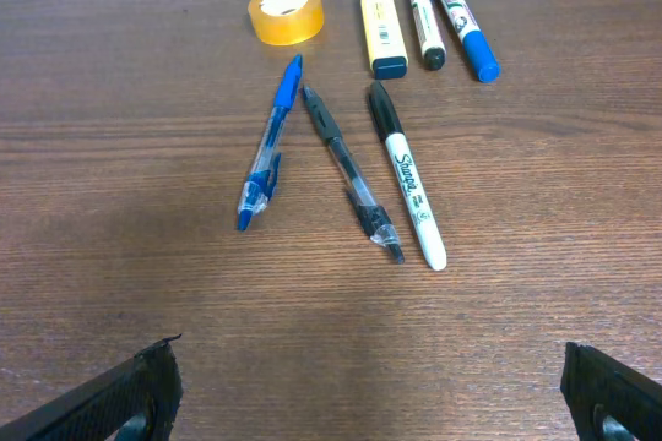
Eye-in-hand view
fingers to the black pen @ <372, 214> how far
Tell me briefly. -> 124 millimetres.
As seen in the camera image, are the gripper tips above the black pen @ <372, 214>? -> No.
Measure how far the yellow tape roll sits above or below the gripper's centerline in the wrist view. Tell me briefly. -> 83 millimetres up in the wrist view.
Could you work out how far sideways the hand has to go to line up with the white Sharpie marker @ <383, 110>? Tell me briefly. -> 4 millimetres right, approximately.
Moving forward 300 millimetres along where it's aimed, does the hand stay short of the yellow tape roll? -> no
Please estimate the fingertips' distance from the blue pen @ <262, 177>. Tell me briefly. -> 158 millimetres.
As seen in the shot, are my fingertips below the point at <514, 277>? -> Yes.
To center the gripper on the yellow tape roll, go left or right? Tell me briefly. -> I'd say left.
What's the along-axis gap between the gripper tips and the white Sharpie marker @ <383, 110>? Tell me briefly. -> 180 millimetres or so.
